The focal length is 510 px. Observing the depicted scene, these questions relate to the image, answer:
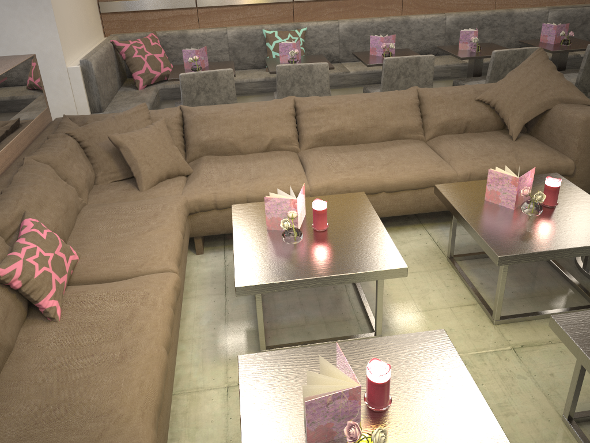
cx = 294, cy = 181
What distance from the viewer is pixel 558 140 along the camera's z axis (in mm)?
2953

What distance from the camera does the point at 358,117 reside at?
308 cm

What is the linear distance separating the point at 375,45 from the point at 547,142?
1.70 meters

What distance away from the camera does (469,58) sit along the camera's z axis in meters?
4.06

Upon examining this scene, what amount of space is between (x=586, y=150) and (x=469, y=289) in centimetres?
112

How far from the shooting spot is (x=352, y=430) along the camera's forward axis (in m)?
1.17

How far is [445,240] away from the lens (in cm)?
284

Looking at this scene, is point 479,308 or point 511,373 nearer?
point 511,373

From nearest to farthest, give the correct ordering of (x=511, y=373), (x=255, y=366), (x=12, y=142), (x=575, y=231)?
(x=255, y=366) < (x=511, y=373) < (x=575, y=231) < (x=12, y=142)

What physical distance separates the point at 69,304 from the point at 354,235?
113cm

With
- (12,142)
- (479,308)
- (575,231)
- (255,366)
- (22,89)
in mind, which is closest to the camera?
(255,366)

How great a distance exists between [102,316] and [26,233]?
1.46 ft

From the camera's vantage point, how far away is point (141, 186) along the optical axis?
8.75 feet

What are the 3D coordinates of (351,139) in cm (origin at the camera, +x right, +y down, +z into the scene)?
(35, -26, 310)

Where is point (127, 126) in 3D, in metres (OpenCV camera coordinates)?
(-0.93, -0.30, 2.84)

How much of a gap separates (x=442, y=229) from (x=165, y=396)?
1892 mm

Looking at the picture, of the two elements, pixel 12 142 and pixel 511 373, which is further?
pixel 12 142

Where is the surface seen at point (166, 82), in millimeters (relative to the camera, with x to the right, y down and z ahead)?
(-1145, -876, 4530)

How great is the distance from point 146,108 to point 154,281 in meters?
1.30

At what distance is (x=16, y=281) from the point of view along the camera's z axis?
1.69m

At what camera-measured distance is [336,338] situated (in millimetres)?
2152

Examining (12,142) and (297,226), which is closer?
(297,226)

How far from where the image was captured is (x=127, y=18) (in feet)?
15.4
